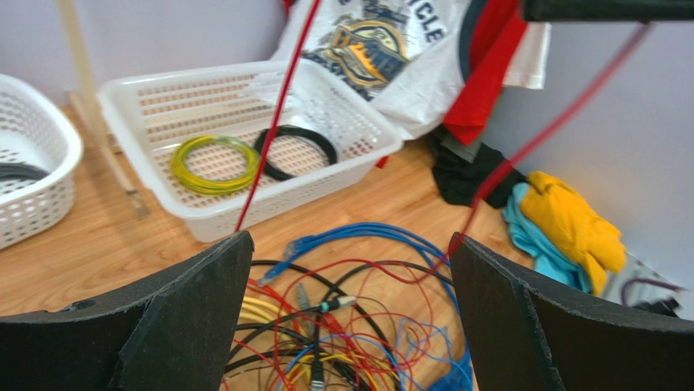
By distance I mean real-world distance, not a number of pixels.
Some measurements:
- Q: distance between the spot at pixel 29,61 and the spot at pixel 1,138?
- Approx. 0.112 m
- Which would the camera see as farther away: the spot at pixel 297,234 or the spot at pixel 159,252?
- The spot at pixel 297,234
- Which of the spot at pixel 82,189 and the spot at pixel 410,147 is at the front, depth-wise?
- The spot at pixel 82,189
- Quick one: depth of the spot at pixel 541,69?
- Approx. 0.548 m
